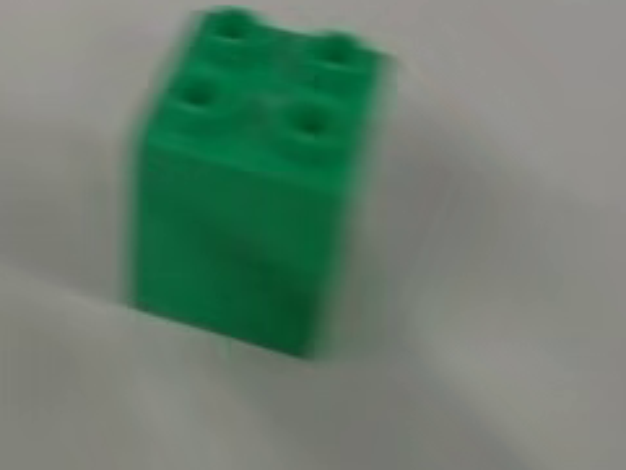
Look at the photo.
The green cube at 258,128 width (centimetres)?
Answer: 2.9 centimetres
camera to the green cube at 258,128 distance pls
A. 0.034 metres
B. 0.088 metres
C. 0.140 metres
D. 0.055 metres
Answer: C
